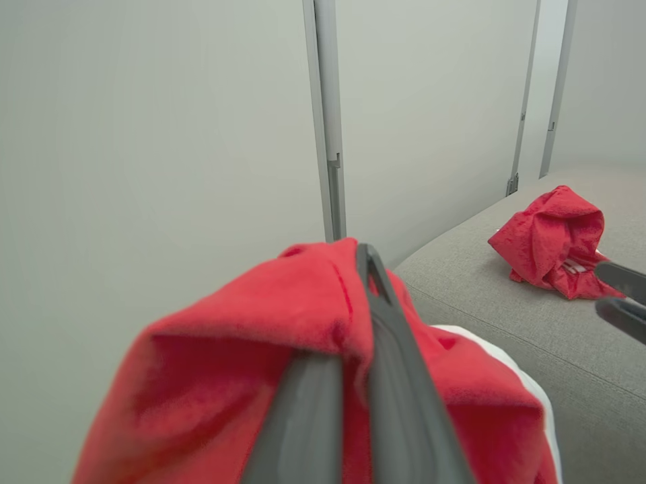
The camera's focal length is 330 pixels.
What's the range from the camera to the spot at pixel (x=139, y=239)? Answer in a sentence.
The spot at pixel (x=139, y=239) lies at roughly 51.1 centimeters from the camera.
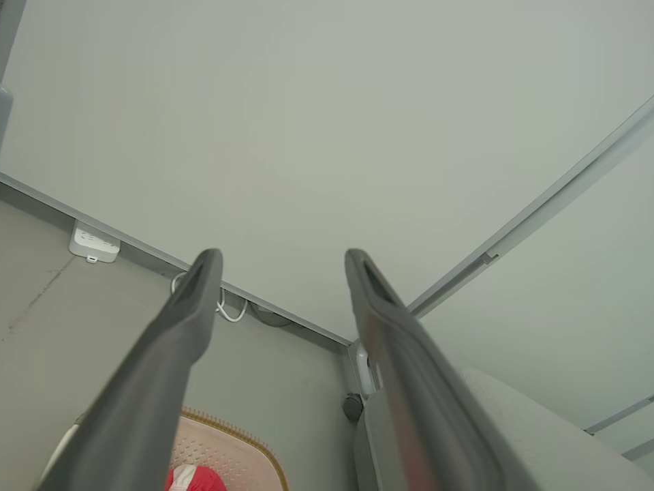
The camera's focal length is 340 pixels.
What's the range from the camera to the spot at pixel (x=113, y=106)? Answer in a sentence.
The spot at pixel (x=113, y=106) lies at roughly 52.3 centimeters from the camera.
